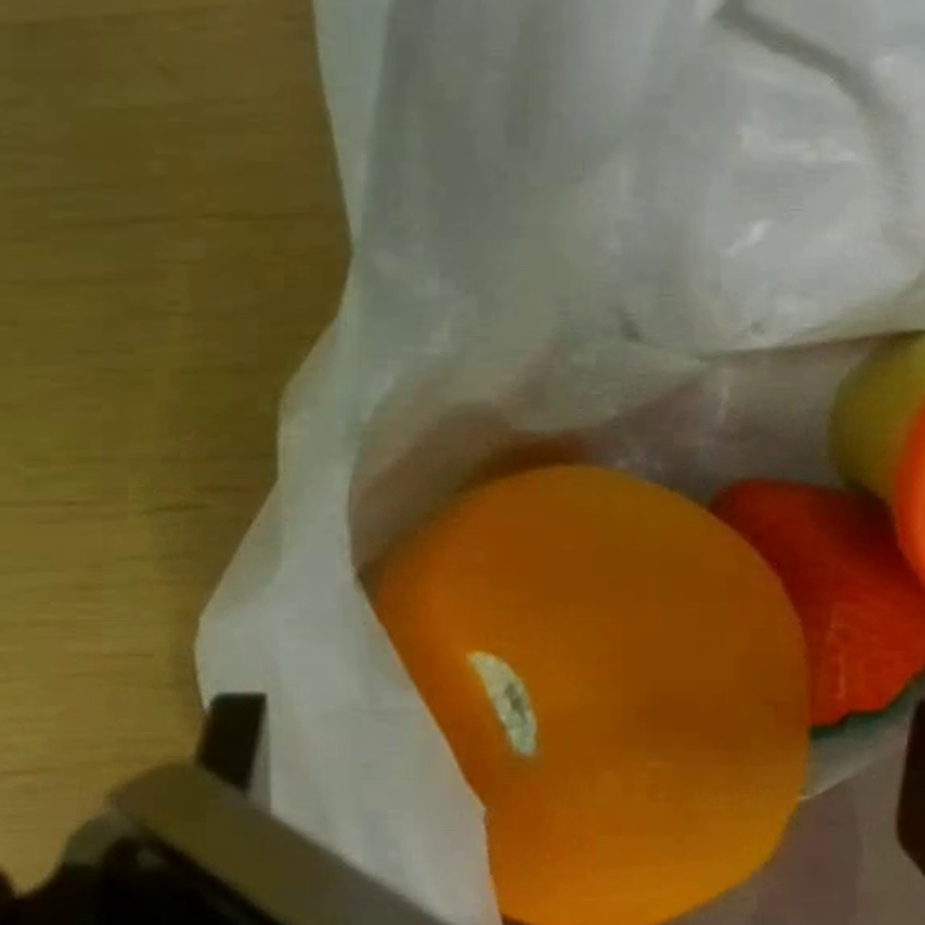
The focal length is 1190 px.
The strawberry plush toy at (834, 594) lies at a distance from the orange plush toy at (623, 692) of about 0.051 m.
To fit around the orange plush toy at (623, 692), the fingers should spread 0.059 m.
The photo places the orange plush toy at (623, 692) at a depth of 0.184 m.
